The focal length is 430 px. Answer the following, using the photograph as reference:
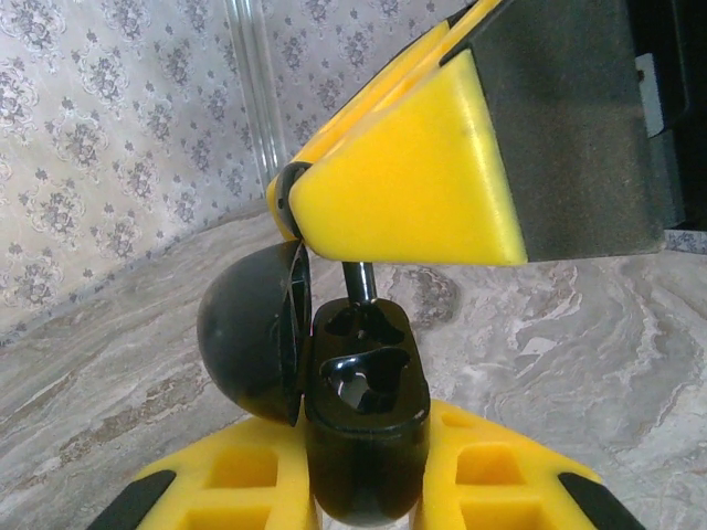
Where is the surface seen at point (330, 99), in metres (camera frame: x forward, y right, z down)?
(0.703, -0.033, -0.269)

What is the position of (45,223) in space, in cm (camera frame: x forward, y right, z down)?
(49.1, -35.0, -4.8)

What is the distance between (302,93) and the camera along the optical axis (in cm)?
72.3

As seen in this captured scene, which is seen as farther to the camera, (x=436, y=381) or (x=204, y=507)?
(x=436, y=381)

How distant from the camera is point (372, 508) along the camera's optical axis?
0.066m

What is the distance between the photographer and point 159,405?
36.1 centimetres

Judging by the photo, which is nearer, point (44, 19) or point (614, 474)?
point (614, 474)

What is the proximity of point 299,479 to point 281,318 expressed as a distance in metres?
0.023

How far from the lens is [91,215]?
0.538 metres

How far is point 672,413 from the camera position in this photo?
317mm

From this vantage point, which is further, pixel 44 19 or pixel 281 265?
pixel 44 19

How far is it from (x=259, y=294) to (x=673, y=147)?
71 millimetres

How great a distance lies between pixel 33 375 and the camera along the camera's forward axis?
1.326 ft

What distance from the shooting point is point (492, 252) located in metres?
0.061

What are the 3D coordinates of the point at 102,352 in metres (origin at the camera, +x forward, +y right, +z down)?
(0.426, -0.247, 0.087)

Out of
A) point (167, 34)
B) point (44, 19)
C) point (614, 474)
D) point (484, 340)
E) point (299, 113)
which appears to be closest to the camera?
point (614, 474)

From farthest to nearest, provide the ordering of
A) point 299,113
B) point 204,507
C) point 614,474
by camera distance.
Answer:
point 299,113, point 614,474, point 204,507

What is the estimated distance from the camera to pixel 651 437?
301 mm

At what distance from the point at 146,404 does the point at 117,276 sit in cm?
28.0

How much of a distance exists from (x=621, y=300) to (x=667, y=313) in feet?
0.130

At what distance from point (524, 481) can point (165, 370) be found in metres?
0.395

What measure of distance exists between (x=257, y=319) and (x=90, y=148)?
0.572 m

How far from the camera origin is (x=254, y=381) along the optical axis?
0.212 feet
